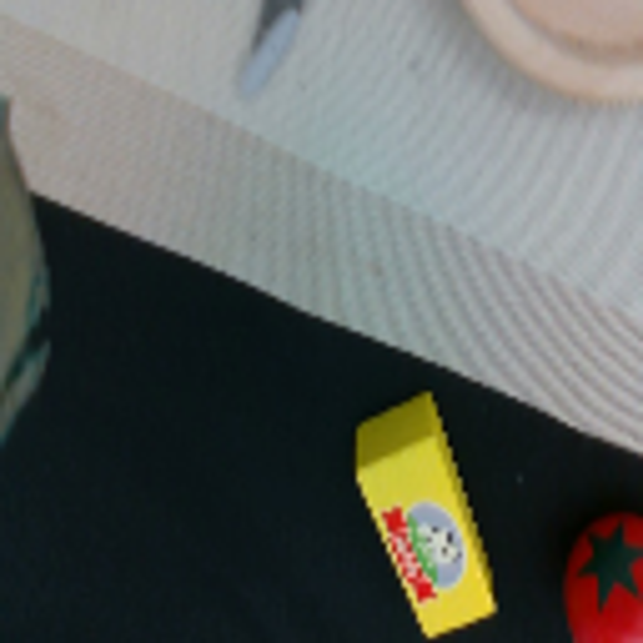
> Find the real distance, not the image one, between the point at (484, 42) and the tomato near (610, 565). Reply in plain English.
Measured in 3D, the distance from the point at (484, 42) to the tomato near (610, 565) is 17.3 cm.
> what is distance of the tomato near (610, 565) to the camera
Reply in plain English.
The distance from the camera to the tomato near (610, 565) is 26.2 cm.
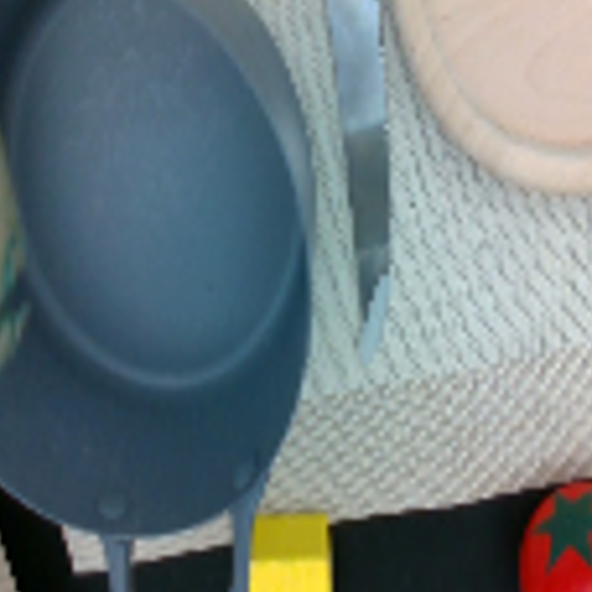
> Find the real distance, not the image one, between the tan round plate near (532, 59) and the red tomato near (584, 553). Reply in plain English.
Measured in 3D, the distance from the tan round plate near (532, 59) to the red tomato near (584, 553) is 13.9 cm.
> what is distance of the knife near (360, 163) to the camera
Reply in plain English.
The distance from the camera to the knife near (360, 163) is 22.9 cm.
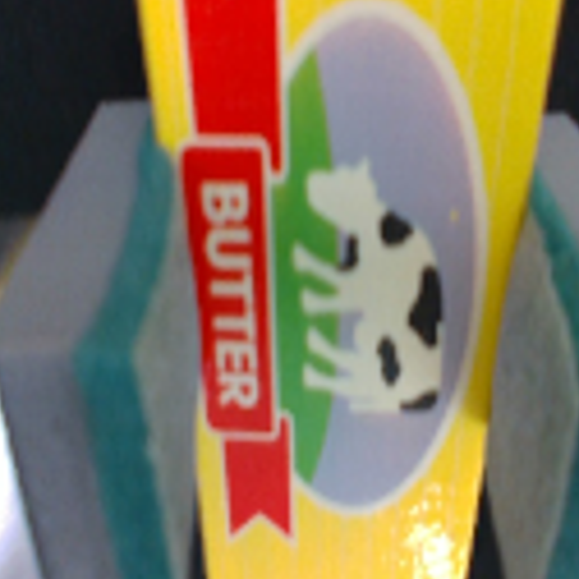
> Find the real distance, not the image one, between the butter packet near (342, 273) and the point at (489, 346). Reply in plain English.
Measured in 3D, the distance from the butter packet near (342, 273) to the point at (489, 346) is 2.2 cm.
> what is distance of the point at (351, 369) to the camera
Reply in plain English.
The distance from the camera to the point at (351, 369) is 7.7 cm.
